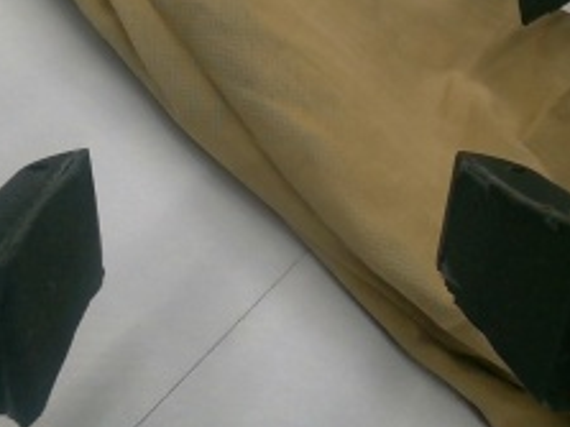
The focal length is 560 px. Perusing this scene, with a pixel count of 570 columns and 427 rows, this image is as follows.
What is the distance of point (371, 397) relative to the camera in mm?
159

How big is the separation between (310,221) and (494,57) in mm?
115

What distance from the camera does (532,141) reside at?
0.724 feet

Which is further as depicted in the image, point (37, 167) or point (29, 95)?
point (29, 95)

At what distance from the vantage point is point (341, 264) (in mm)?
170

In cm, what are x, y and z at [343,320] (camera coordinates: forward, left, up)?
(16.9, -1.7, -3.3)

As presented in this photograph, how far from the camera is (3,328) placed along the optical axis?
0.234ft

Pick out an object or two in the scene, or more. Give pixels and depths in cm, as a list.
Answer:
- garment (356,100): 16.3 cm

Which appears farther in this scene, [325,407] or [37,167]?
[325,407]

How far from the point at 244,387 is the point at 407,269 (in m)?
0.05

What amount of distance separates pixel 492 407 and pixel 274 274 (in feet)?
0.24

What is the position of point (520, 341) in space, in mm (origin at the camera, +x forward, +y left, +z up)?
(91, -37, -20)

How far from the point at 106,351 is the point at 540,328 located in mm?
103

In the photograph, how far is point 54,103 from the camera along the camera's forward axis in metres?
0.17

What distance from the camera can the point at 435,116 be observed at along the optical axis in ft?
0.68

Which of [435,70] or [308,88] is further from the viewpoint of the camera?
[435,70]

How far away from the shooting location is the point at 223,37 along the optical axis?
0.16m

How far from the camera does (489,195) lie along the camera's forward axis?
98 millimetres
